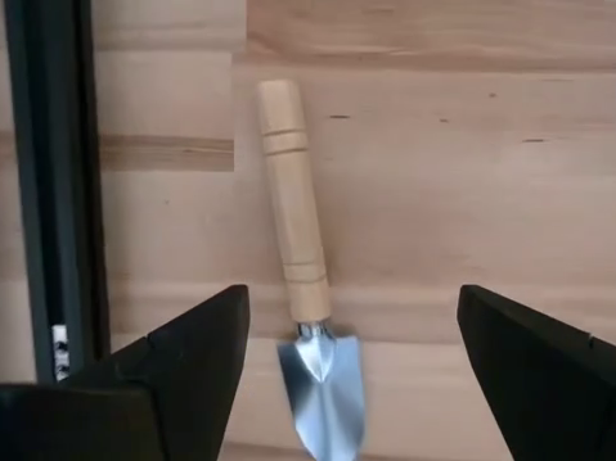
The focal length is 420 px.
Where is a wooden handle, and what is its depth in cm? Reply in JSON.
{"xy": [289, 193], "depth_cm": 15.7}
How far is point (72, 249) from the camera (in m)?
0.155
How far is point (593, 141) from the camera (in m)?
0.166
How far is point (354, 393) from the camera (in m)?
0.179
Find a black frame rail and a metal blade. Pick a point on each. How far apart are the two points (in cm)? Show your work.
Black frame rail: at (50, 193), depth ≈ 15.2 cm
Metal blade: at (322, 393), depth ≈ 17.8 cm
Offset across the image ≈ 13.0 cm
Depth offset = 17.8 - 15.2 = 2.6 cm
Straight-line distance = √(offset across the image² + depth offset²) = √(13.0² + 2.6²) = 13.3 cm
